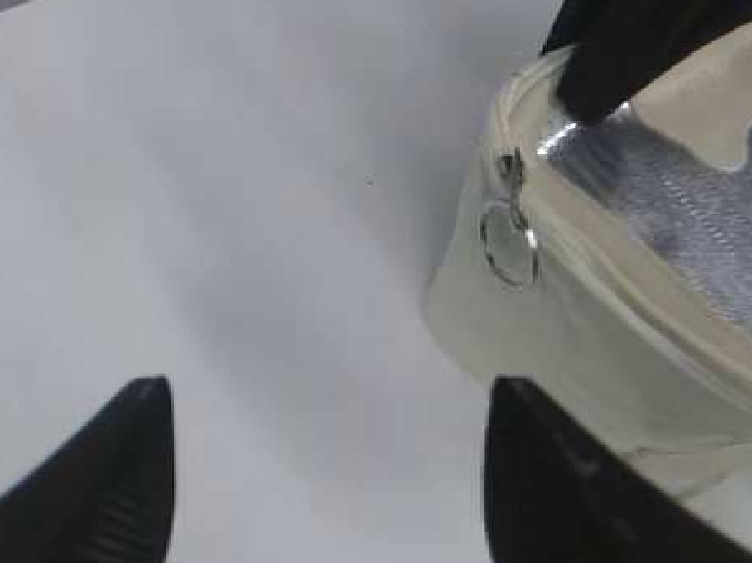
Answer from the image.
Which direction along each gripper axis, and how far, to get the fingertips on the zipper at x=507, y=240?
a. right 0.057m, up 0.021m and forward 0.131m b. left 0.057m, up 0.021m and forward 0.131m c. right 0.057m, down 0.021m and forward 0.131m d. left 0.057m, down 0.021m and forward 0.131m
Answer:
c
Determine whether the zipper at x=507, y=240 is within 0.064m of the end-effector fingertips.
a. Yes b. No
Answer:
b
